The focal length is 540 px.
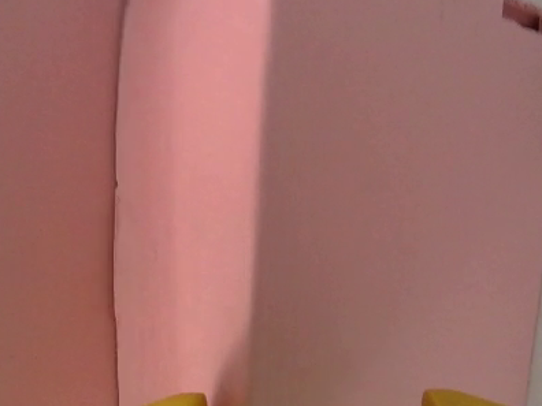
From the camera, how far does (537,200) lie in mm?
138

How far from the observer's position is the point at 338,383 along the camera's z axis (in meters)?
0.10

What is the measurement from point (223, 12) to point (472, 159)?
0.211 feet

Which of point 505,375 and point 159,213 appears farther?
point 505,375

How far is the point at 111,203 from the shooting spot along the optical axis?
115mm

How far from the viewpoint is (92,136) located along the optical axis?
11.0 cm

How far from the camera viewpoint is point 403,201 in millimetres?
105

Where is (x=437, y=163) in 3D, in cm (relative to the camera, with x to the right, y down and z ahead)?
(3.5, -0.8, 11.0)

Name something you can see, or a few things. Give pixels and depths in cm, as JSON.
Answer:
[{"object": "broad box panel", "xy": [393, 190], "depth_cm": 10.2}]

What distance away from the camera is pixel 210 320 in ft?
0.30

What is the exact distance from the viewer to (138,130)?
4.25 inches

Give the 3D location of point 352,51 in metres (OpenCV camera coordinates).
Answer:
(0.014, -0.026, 0.090)

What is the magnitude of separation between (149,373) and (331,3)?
78mm

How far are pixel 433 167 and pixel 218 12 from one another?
0.172ft

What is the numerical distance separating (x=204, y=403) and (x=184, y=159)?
0.137 feet

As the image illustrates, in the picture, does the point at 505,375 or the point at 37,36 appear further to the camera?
the point at 505,375

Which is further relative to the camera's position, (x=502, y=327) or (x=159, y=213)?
(x=502, y=327)

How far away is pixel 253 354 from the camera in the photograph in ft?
0.28
